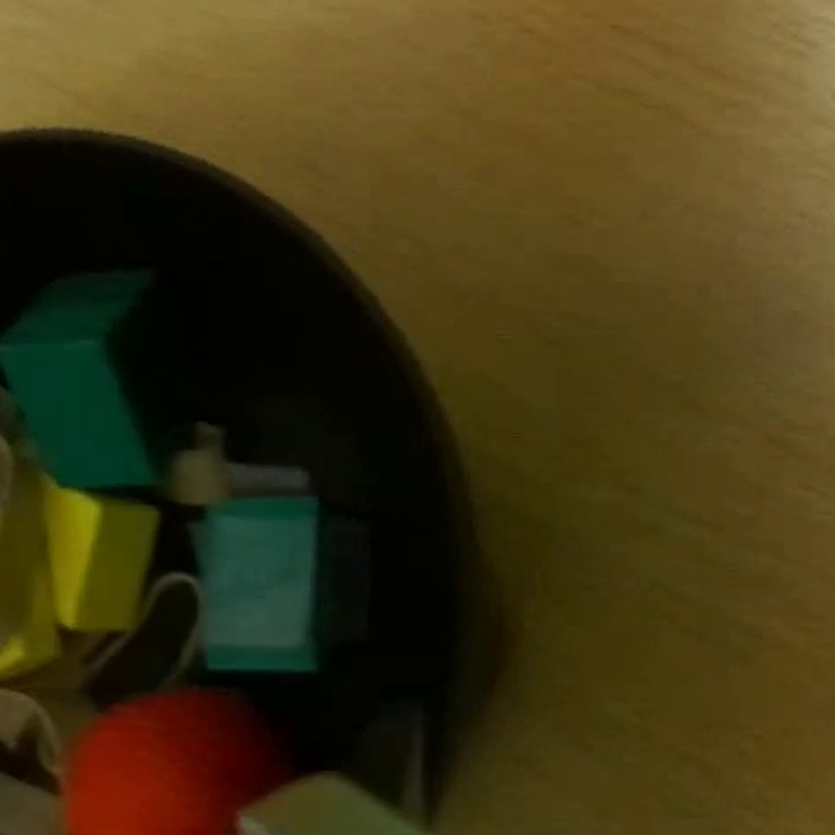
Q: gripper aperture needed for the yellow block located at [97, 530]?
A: Roughly 0.8 inches.
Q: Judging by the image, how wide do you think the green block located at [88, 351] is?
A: Roughly 1.3 inches.
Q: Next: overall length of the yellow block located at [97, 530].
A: Roughly 1.1 inches.
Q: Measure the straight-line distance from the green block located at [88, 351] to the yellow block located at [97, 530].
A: Roughly 1.5 inches.
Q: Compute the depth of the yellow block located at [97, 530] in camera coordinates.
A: Roughly 10.6 inches.
